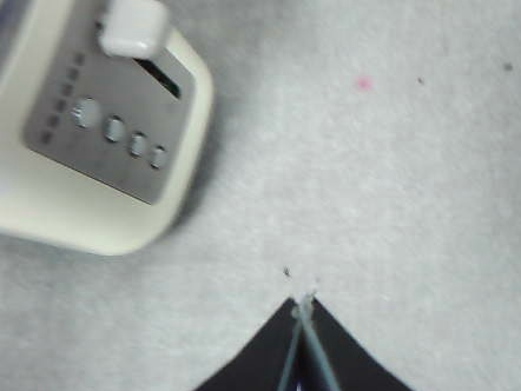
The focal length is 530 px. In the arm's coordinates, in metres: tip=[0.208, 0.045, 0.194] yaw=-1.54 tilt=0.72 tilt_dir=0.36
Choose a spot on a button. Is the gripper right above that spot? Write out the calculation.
Button: at (134, 27)
Spot straight below the gripper: (393, 344)
Error right in the picture ≈ -0.089 m
Error up in the picture ≈ 0.124 m
Picture right, in the arm's axes = (cos(yaw), sin(yaw)) = (cos(-1.54), sin(-1.54)) = (0.031, -1.000)
Picture up, in the arm's axes = (-sin(yaw), cos(yaw)) = (1.000, 0.031)
Move = error right × picture right + error up × picture up = -0.089 × (0.031, -1.000) + 0.124 × (1.000, 0.031) = (0.121, 0.093) m
Goal = tip + move = (0.208, 0.045) + (0.121, 0.093) = (0.329, 0.138) m
Distance to move = √(0.121² + 0.093²) = 0.153 m
Lined up (within 0.02 m)? 0.153 ≥ 0.02, so no
